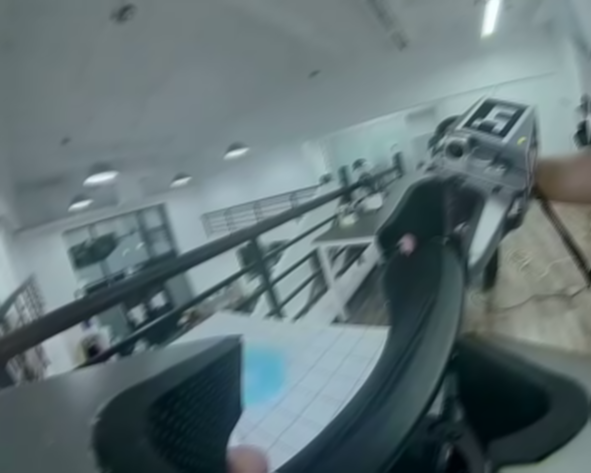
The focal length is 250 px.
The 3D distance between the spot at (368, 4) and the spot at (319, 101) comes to 2.59 m.
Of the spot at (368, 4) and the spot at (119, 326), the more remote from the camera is the spot at (119, 326).
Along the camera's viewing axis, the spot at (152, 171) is 5.22 m out.
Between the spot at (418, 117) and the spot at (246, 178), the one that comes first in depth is the spot at (418, 117).
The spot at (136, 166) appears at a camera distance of 5.06 m.
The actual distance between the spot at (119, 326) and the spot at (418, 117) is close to 8.48 m.
